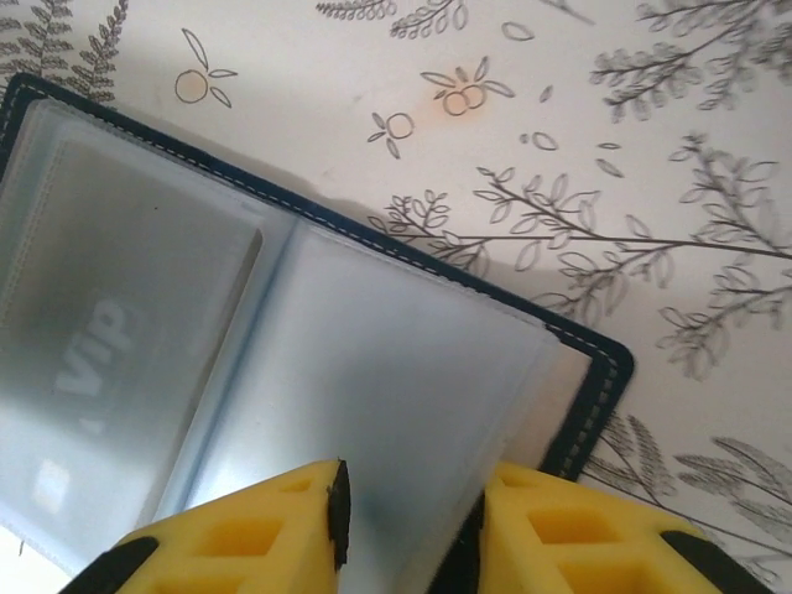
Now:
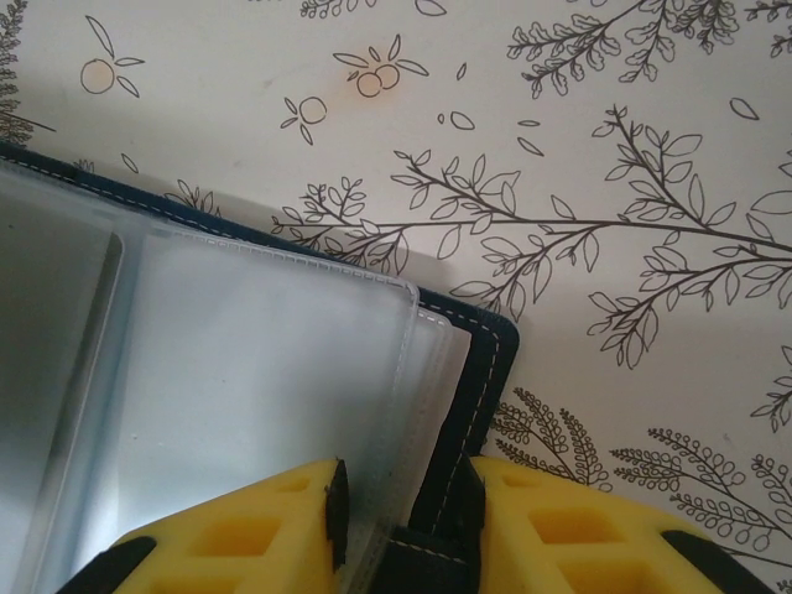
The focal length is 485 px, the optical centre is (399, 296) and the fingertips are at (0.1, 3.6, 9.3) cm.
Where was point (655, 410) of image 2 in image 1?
[720, 420]
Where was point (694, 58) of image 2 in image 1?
[773, 89]
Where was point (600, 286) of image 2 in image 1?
[671, 302]
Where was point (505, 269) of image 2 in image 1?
[580, 282]
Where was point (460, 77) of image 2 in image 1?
[544, 99]
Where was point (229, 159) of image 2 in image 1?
[318, 168]
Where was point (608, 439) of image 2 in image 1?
[673, 446]
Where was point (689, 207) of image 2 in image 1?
[761, 230]
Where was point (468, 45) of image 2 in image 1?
[553, 69]
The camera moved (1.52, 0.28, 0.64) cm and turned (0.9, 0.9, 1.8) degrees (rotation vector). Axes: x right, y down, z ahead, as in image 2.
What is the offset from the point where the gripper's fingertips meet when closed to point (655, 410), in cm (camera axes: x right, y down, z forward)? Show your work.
In image 1: (720, 420)
Lens distortion: small
With the camera's turn undone = (720, 420) rotated by (-0.9, -0.9, -1.8) degrees = (714, 417)
Parallax in x = 714 - 655 = 59 px
Pixels from centre = 714 - 399 = 315 px
Depth = (focal length * move right - pixels from centre * move ahead) / parallax = (485 * 1.52 - 315 * 0.64) / 59 = (737.2 - 201.6) / 59 = 535.6 / 59 = 9.1 cm
Right of the camera = (x - centre x) * depth / focal length = (655 - 399) * 9.1 / 485 = 4.8 cm
Down from the camera = (y - centre y) * depth / focal length = (410 - 296) * 9.1 / 485 = 2.1 cm
Offset = (right, down, depth) - fingertips = (4.8, 2.1, 9.1) - (0.1, 3.6, 9.3) = (4.7, -1.5, -0.2) cm
If I closed now, would that point be between the fingertips? maybe
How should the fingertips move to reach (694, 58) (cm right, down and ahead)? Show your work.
In image 1: (773, 89)
Lens distortion: small
With the camera's turn undone = (773, 89) rotated by (-0.9, -0.9, -1.8) degrees = (752, 89)
Parallax in x = 752 - 694 = 58 px
Pixels from centre = 752 - 399 = 353 px
Depth = (focal length * move right - pixels from centre * move ahead) / parallax = (485 * 1.52 - 353 * 0.64) / 58 = (737.2 - 225.92) / 58 = 511.28 / 58 = 8.8 cm
Right of the camera = (x - centre x) * depth / focal length = (694 - 399) * 8.8 / 485 = 5.4 cm
Down from the camera = (y - centre y) * depth / focal length = (58 - 296) * 8.8 / 485 = -4.3 cm
Offset = (right, down, depth) - fingertips = (5.4, -4.3, 8.8) - (0.1, 3.6, 9.3) = (5.3, -7.9, -0.5) cm
If I closed now, would that point be between the fingertips? no
